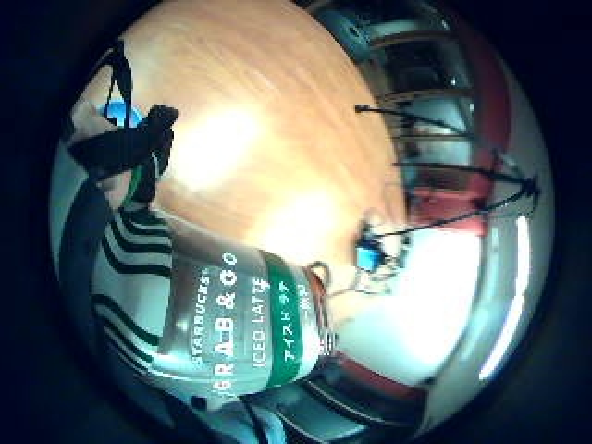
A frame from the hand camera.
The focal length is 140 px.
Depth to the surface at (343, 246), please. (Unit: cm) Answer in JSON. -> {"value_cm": 49.3}
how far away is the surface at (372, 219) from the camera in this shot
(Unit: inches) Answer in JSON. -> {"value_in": 26.3}
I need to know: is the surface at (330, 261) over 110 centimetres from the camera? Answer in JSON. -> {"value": false}
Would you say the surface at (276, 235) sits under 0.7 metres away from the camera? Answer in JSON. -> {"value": true}
